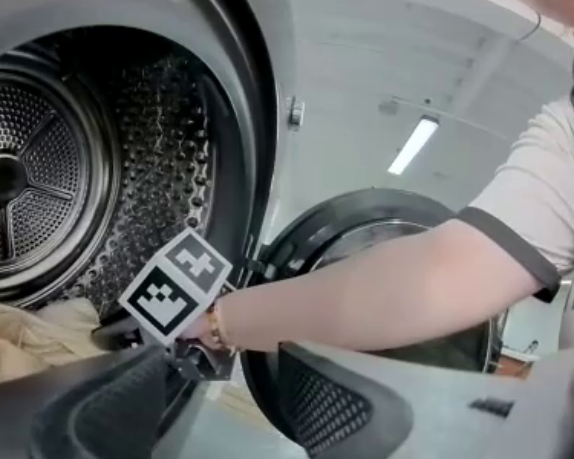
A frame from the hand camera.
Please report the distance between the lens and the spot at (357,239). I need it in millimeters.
359mm

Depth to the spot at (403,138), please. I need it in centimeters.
293.6cm

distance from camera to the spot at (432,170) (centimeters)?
337.4cm

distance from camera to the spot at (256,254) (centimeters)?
39.4cm

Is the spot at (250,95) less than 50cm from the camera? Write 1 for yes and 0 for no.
1

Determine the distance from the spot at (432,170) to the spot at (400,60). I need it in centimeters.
198.3cm

